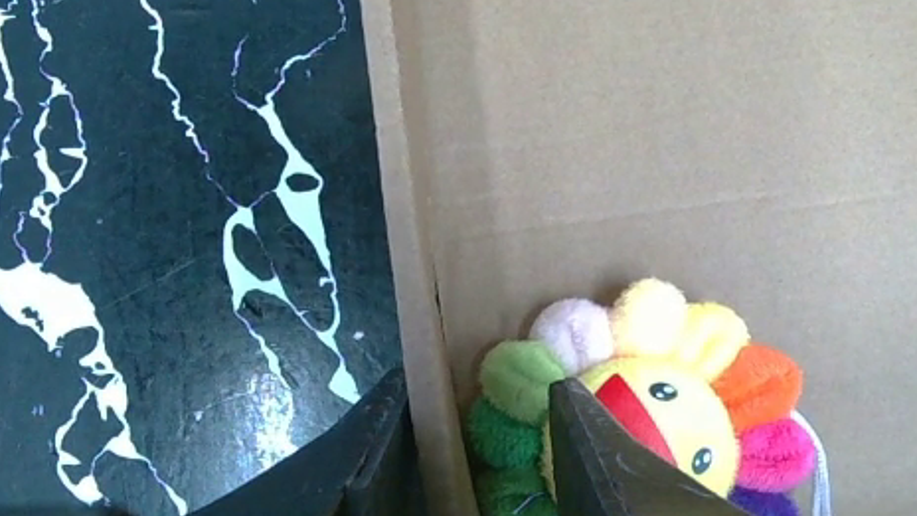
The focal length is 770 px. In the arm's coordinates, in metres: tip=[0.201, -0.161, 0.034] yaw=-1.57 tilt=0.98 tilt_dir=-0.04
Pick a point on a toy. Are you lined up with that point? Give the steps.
Toy: at (706, 396)
Where the gripper would land if lowered straight down: (489, 393)
Offset right in the image ≈ 0.041 m
Offset up in the image ≈ 0.000 m
Image right, in the arm's axes = (cos(yaw), sin(yaw)) = (cos(-1.57), sin(-1.57)) = (0.001, -1.000)
Image up, in the arm's axes = (-sin(yaw), cos(yaw)) = (1.000, 0.001)
Move = offset right × image right + offset up × image up = 0.041 × (0.001, -1.000) + 0.000 × (1.000, 0.001) = (0.000, -0.041) m
Goal = tip + move = (0.201, -0.161) + (0.000, -0.041) = (0.201, -0.202) m
Distance to move = √(0.000² + (-0.041)²) = 0.041 m
Lined up (within 0.02 m)? 0.041 ≥ 0.02, so no
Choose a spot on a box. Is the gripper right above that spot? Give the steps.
Box: at (821, 93)
Where the gripper would land if lowered straight down: (489, 393)
Offset right in the image ≈ 0.080 m
Offset up in the image ≈ 0.072 m
Image right, in the arm's axes = (cos(yaw), sin(yaw)) = (cos(-1.57), sin(-1.57)) = (0.001, -1.000)
Image up, in the arm's axes = (-sin(yaw), cos(yaw)) = (1.000, 0.001)
Move = offset right × image right + offset up × image up = 0.080 × (0.001, -1.000) + 0.072 × (1.000, 0.001) = (0.072, -0.080) m
Goal = tip + move = (0.201, -0.161) + (0.072, -0.080) = (0.273, -0.241) m
Distance to move = √(0.072² + (-0.080)²) = 0.108 m
Lined up (within 0.02 m)? 0.108 ≥ 0.02, so no
